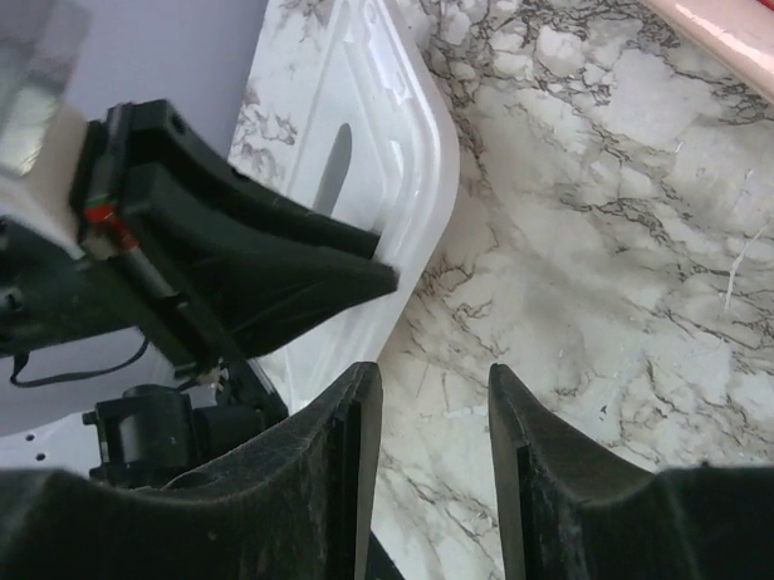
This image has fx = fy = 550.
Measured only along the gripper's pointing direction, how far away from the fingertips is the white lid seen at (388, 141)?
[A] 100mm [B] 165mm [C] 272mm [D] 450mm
[B] 165mm
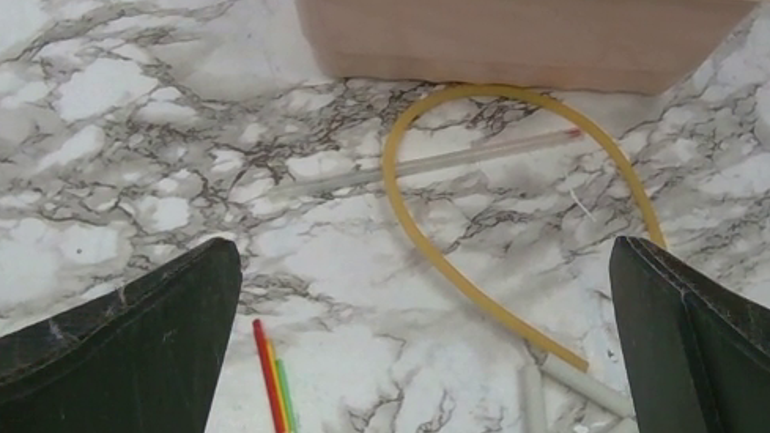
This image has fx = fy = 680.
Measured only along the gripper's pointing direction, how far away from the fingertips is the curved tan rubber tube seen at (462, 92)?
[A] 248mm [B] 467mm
[A] 248mm
